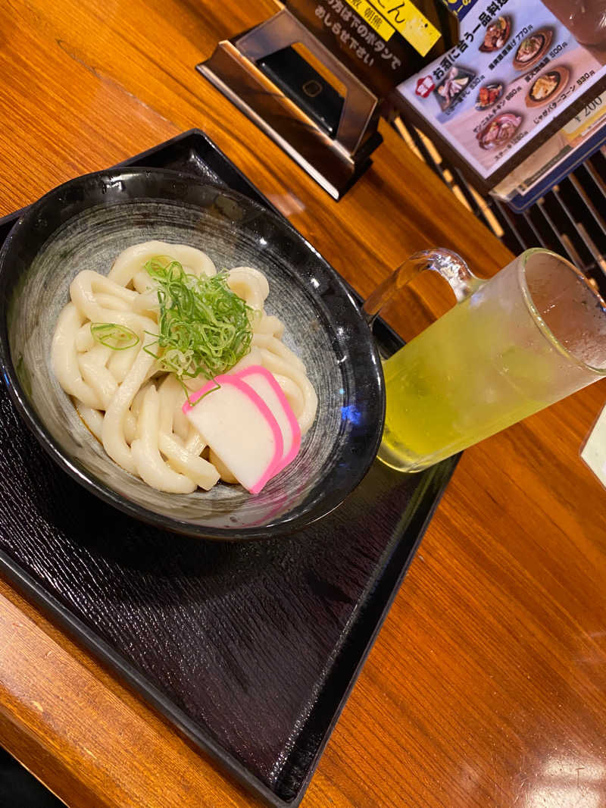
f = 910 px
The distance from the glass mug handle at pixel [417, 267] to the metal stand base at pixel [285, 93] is 0.215 meters.
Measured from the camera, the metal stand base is 0.653 meters away.
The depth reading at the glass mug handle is 0.516 meters.
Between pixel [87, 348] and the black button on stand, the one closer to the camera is pixel [87, 348].
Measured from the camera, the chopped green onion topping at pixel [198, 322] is 0.460 meters away.
